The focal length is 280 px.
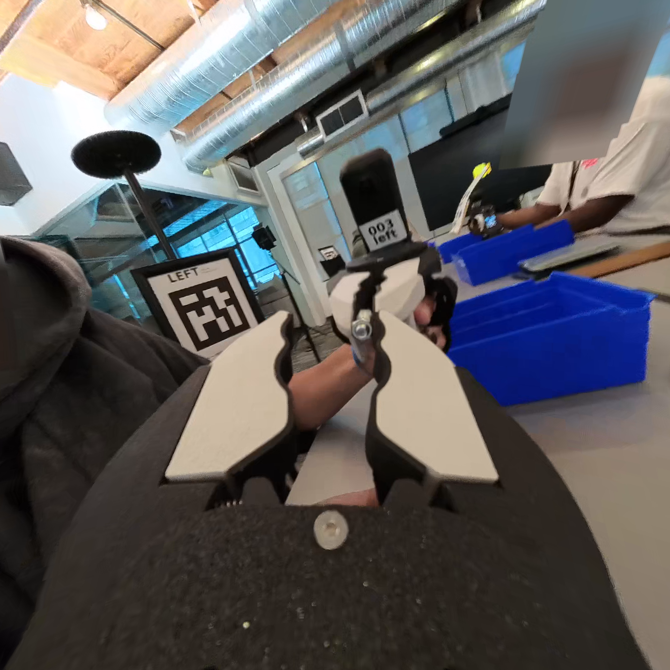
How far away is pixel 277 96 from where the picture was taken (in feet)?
9.536

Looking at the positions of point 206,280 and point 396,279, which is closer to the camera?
point 396,279

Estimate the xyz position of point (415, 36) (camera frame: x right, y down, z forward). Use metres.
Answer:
(1.048, -3.877, 3.647)

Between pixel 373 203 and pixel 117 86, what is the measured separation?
415.0 centimetres

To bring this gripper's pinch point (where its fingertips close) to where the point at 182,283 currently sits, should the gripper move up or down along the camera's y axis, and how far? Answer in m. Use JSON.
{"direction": "up", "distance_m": 0.115}

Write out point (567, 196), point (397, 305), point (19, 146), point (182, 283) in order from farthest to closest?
point (19, 146) → point (567, 196) → point (182, 283) → point (397, 305)

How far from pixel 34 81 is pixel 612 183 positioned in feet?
13.013

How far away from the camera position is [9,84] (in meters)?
2.399

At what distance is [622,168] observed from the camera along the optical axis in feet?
2.924

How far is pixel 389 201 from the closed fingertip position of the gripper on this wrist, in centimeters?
15.6

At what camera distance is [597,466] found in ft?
0.839

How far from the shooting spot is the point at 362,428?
0.449 meters

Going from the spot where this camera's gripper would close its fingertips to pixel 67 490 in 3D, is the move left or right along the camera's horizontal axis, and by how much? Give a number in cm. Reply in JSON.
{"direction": "left", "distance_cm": 23.6}

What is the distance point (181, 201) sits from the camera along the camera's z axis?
4377 mm

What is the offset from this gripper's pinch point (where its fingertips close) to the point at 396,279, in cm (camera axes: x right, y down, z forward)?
(4.2, -2.7, 4.4)

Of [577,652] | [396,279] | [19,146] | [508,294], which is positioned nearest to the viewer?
[577,652]

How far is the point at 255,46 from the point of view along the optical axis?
2294 mm

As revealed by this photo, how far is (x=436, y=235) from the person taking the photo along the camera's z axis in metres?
4.370

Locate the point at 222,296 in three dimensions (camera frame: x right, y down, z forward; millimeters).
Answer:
(-293, -99, 730)

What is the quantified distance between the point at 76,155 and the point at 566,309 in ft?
6.516

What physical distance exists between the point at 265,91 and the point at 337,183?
2.162 m

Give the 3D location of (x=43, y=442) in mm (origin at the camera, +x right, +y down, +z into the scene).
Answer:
(-267, 98, 258)

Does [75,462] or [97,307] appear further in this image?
[97,307]

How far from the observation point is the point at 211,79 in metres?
2.446

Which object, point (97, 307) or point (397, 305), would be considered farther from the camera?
point (97, 307)

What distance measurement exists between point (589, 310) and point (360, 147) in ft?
17.051

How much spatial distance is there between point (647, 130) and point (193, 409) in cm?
138.9
